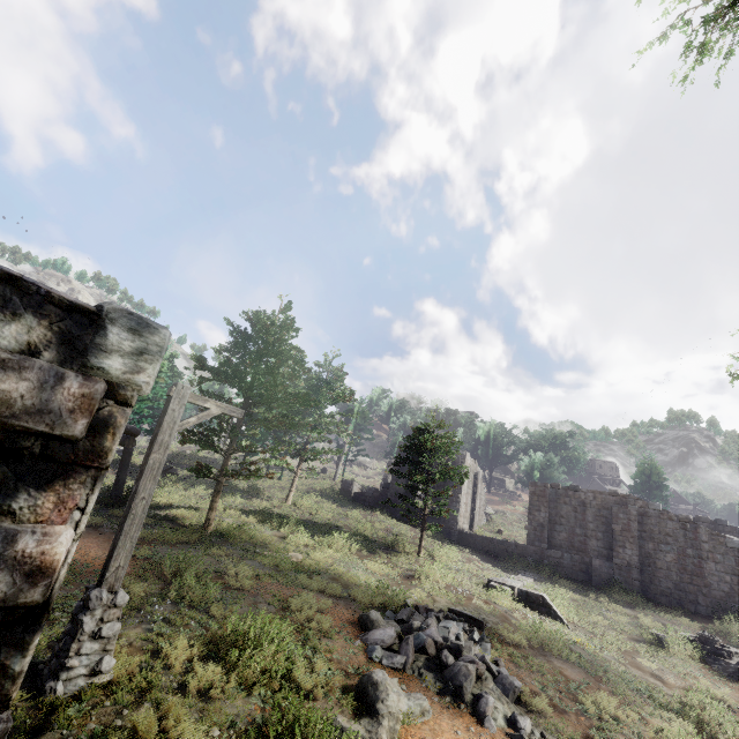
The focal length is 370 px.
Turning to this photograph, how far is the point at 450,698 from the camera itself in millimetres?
7762

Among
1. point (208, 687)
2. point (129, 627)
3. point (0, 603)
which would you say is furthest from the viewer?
point (129, 627)

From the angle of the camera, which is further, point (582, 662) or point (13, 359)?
point (582, 662)

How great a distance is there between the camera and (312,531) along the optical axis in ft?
63.8

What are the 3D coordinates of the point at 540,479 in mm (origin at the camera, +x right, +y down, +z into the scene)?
(24305, 15631, 52375)

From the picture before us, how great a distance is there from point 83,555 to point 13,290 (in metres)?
11.9

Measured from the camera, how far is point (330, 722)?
19.8ft

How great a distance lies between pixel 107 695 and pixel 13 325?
21.3ft

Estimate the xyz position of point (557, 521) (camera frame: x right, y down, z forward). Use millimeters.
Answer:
(12973, 10498, 25547)

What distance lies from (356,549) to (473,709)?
1049cm

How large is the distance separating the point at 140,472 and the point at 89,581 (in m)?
5.19

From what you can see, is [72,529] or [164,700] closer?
[72,529]

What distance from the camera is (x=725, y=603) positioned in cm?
2006

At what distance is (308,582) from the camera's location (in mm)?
11969

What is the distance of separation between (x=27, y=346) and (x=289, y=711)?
6.53m

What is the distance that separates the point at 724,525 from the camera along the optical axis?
27906mm

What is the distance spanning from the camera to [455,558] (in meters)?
21.2

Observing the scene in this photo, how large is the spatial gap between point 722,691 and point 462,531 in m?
18.3

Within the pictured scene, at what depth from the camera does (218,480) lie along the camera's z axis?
1606 centimetres

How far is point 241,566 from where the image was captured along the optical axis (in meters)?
11.3

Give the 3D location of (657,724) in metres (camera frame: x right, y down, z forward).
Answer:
(7.32, 9.02, 9.39)

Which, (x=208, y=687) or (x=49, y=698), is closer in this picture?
(x=49, y=698)

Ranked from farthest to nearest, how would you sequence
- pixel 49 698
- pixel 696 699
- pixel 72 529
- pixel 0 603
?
pixel 696 699 > pixel 49 698 > pixel 72 529 > pixel 0 603
